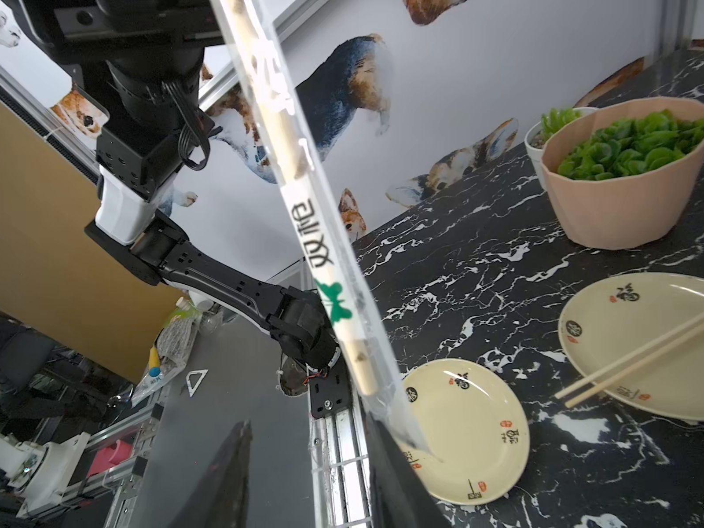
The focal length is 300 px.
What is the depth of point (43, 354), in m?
2.01
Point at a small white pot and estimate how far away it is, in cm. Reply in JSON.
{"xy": [537, 129], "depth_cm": 45.4}
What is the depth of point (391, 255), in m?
0.60
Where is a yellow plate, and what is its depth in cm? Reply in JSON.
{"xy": [466, 408], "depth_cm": 35.7}
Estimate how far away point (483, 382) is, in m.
0.36
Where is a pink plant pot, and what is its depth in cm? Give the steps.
Pixel: (616, 213)
Edge pixels: (619, 104), (656, 239)
Span in the image = √((656 - 619)² + (239 - 104)²) = 140 px
True span ≈ 15.7 cm
Distance from the camera = focal length · true span / span in the image = 300 · 15.7 / 140 = 33.6 cm
